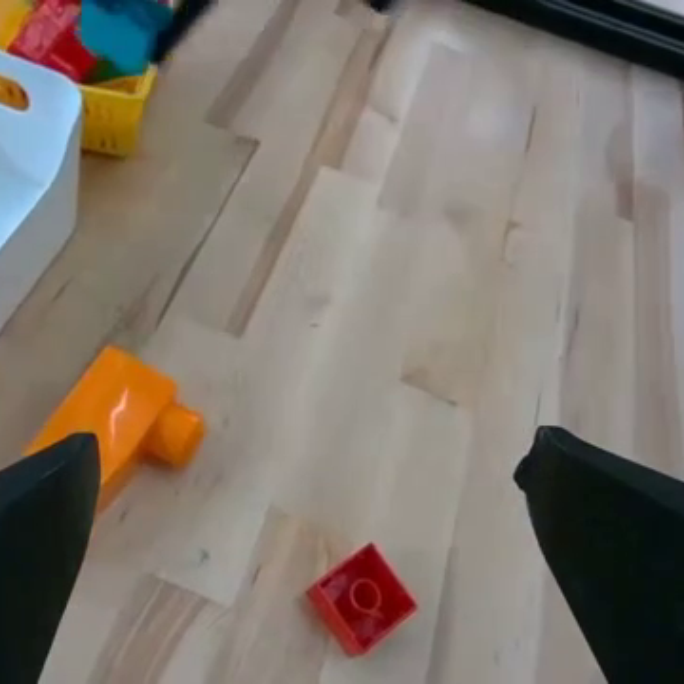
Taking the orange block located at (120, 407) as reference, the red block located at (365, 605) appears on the right side in the photo.
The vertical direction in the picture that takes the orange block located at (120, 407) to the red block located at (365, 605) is down.
